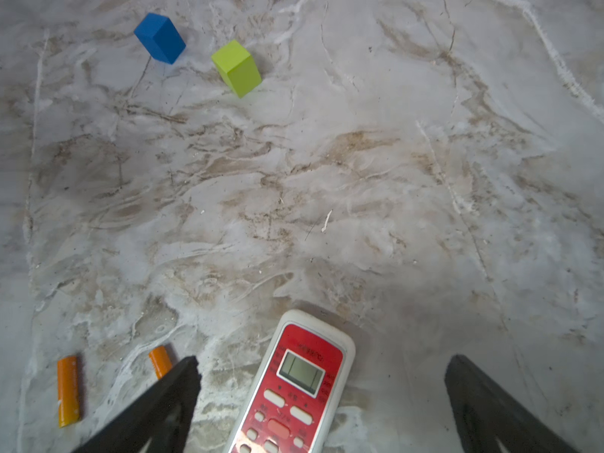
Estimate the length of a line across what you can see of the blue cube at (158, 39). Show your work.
Real size ≈ 3.8 cm
Edge pixels: (146, 49), (174, 27)
Apparent size = √((174 - 146)² + (49 - 27)²) = 36 px
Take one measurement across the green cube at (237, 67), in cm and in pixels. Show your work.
Real size ≈ 3.3 cm
Edge pixels: (223, 79), (252, 57)
Apparent size = √((252 - 223)² + (79 - 57)²) = 36 px
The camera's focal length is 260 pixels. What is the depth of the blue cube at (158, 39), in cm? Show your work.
Depth = focal length · real size / apparent size = 260 · 3.8 / 36 = 27.4 cm
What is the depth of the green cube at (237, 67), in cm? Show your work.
Depth = focal length · real size / apparent size = 260 · 3.3 / 36 = 23.8 cm
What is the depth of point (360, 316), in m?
0.18
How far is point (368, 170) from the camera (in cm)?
21.8
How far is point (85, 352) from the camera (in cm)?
19.7
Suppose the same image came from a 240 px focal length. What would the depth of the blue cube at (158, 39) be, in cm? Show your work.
Depth = focal length · real size / apparent size = 240 · 3.8 / 36 = 25.3 cm
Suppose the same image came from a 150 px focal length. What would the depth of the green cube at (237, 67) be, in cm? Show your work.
Depth = focal length · real size / apparent size = 150 · 3.3 / 36 = 13.8 cm
